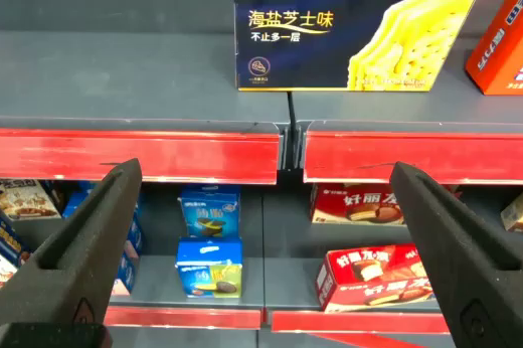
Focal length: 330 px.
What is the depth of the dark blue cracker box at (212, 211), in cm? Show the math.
Actual size: about 9.3 cm
Endpoints: (183, 211), (238, 211)
Size in pixels = 238 - 183 = 55 px
Depth = focal length * actual size / size in pixels = 330 * 9.3 / 55 = 55.8 cm
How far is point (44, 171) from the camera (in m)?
0.27
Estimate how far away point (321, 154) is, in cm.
25.0
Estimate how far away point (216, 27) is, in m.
0.34
